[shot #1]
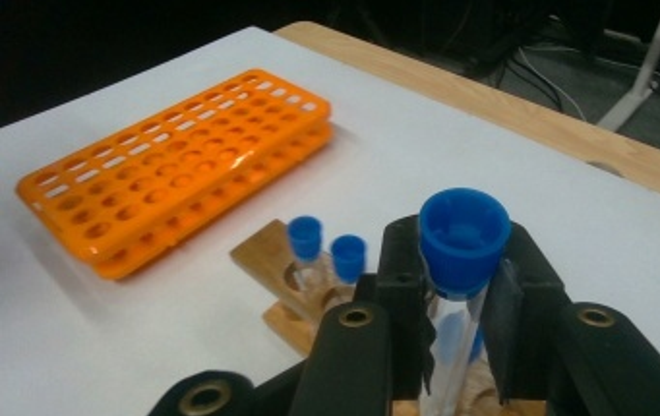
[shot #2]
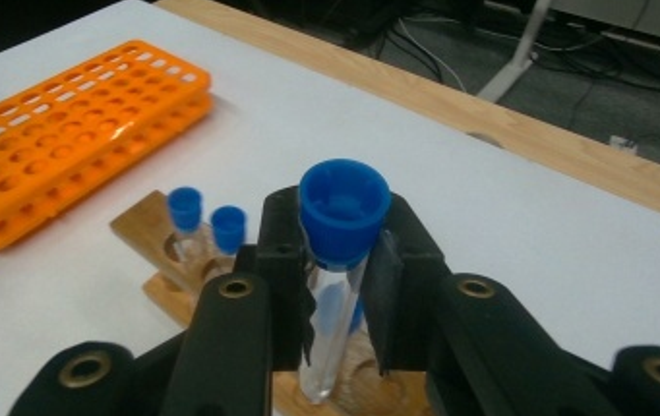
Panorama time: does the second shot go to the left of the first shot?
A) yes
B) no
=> B
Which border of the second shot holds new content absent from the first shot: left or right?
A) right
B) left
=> A
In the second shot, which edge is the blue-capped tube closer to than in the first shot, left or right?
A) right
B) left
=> B
